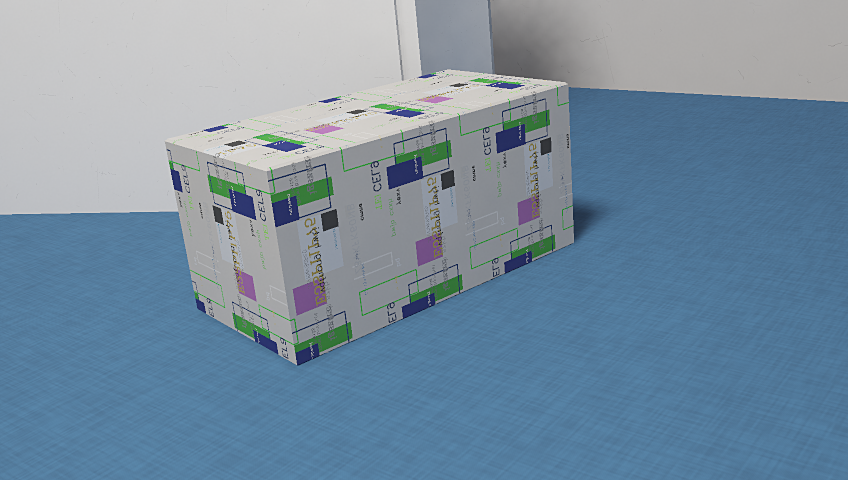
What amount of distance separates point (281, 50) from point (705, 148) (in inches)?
8.88

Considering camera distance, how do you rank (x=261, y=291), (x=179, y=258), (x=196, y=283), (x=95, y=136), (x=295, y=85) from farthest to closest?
(x=95, y=136)
(x=295, y=85)
(x=179, y=258)
(x=196, y=283)
(x=261, y=291)

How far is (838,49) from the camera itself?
72.2 cm

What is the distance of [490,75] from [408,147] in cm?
8.6

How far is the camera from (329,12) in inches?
16.16

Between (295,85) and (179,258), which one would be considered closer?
(179,258)

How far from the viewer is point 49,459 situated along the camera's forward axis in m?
0.256

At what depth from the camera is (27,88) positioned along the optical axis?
1.502 feet

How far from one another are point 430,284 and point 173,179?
0.098 meters

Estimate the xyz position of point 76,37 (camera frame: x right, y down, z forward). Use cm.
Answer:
(-16.7, -9.7, 44.2)

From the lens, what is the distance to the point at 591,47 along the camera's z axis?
0.854 m

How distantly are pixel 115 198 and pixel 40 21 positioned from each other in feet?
0.303

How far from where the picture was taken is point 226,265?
12.29 inches

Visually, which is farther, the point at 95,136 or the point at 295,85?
the point at 95,136

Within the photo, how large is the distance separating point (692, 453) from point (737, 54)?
0.613 m

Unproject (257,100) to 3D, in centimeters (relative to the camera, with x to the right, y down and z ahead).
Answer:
(-7.9, -6.6, 43.3)

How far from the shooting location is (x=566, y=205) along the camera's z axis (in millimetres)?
364

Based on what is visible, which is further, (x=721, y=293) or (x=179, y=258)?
(x=179, y=258)

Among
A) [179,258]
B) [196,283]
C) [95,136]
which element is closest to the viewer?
[196,283]

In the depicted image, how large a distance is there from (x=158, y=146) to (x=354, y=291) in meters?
0.196

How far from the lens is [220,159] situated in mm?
292

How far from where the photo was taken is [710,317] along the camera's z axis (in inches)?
11.81

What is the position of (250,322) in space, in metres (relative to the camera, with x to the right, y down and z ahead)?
(-0.059, 0.028, 0.311)
